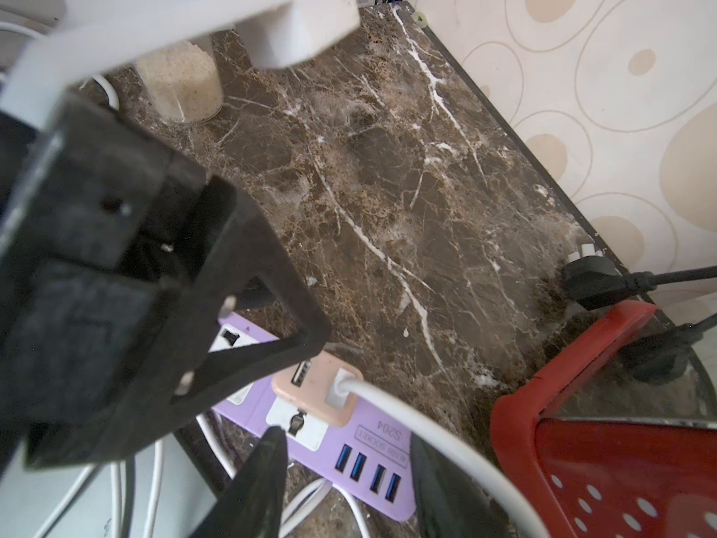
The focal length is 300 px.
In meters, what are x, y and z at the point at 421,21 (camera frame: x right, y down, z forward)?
(0.088, -0.323, 0.422)

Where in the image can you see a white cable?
[408,419]

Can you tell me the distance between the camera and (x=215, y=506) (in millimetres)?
62

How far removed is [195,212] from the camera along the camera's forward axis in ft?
0.23

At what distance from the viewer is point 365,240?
0.26 m

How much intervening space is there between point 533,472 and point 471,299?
0.382 feet

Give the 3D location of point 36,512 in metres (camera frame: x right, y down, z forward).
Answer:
(-0.165, 0.117, 0.150)

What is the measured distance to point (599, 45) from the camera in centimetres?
28.7

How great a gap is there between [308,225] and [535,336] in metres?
0.21

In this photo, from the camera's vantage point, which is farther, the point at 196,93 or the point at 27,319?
the point at 196,93

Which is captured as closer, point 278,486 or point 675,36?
point 278,486

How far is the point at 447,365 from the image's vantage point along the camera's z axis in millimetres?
233

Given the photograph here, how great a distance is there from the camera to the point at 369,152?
29.8cm

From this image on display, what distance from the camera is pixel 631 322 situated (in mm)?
229

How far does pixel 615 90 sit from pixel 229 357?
387 millimetres

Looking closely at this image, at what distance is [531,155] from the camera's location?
35.9 cm

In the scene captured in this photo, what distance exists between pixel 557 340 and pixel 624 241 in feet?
0.50

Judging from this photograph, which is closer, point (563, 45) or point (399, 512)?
point (399, 512)
